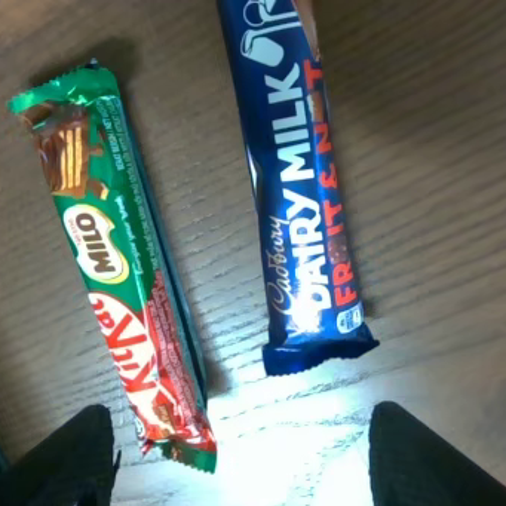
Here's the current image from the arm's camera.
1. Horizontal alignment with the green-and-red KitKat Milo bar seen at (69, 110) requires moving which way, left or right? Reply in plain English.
From the hand's current position, the green-and-red KitKat Milo bar seen at (69, 110) is to the left.
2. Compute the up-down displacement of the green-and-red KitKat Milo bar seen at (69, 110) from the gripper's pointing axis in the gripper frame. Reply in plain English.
In the eye-in-hand camera, the up/down gap between the gripper's aim and the green-and-red KitKat Milo bar seen at (69, 110) is 5.3 cm up.
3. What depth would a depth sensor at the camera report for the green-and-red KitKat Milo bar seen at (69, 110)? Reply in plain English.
From the viewpoint of this photo, the green-and-red KitKat Milo bar seen at (69, 110) is 14.8 cm away.
